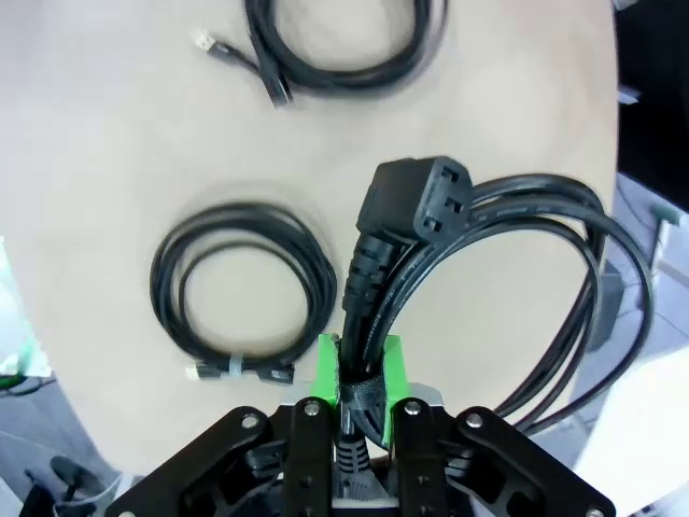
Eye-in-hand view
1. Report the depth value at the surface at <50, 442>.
Close to 1.513 meters.
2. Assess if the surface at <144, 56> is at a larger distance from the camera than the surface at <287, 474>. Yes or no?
yes
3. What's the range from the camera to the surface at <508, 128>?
Its depth is about 0.280 meters.
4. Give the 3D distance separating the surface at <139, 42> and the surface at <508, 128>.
approx 0.296 meters
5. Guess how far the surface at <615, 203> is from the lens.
It's about 1.268 meters away.
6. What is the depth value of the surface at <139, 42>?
It's about 0.230 meters away.
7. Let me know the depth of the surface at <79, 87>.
Looks like 0.236 meters.
